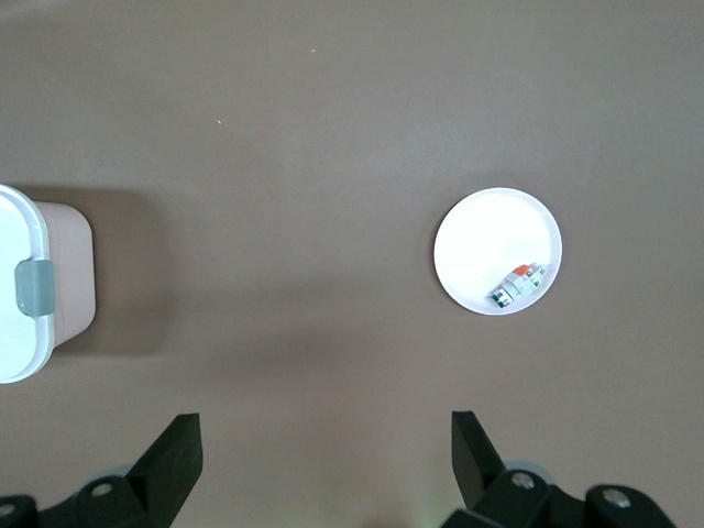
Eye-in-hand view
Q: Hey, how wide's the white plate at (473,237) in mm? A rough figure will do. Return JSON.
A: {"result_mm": 185}
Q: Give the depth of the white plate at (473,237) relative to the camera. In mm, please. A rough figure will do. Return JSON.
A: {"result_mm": 624}
